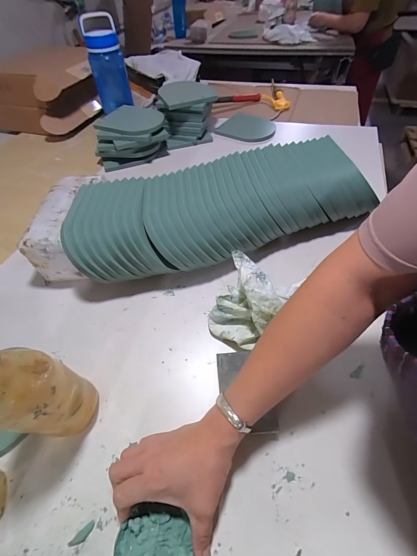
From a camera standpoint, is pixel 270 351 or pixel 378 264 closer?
pixel 378 264

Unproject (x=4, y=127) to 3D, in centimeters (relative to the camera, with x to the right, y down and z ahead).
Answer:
(-76.6, -56.7, 94.9)

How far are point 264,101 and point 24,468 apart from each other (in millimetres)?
1306

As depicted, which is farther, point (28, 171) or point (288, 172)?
point (28, 171)

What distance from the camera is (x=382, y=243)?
0.731 ft

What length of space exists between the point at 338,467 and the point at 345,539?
2.43 inches

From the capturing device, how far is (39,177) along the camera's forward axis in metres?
0.764

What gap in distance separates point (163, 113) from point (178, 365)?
74.8cm

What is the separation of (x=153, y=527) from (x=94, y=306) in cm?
31.6

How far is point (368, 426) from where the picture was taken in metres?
0.345

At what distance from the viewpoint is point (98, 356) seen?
0.409 metres

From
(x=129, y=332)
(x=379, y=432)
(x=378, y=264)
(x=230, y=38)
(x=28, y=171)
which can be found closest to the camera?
(x=378, y=264)

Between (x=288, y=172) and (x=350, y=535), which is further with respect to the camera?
(x=288, y=172)

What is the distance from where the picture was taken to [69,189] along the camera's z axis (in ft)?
1.680

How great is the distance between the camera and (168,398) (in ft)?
1.209

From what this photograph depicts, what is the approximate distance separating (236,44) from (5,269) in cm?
223.4

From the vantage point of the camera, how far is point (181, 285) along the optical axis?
48.5 cm

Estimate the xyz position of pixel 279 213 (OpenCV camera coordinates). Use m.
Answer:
(0.130, -0.118, 0.477)

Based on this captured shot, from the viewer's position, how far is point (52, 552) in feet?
0.922

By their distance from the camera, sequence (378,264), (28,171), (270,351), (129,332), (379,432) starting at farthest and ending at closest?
(28,171) > (129,332) > (379,432) > (270,351) > (378,264)

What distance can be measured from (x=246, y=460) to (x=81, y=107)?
1.158 m

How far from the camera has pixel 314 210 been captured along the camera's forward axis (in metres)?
0.492

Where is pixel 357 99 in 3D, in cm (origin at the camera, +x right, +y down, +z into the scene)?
(65.9, -79.5, 114.5)
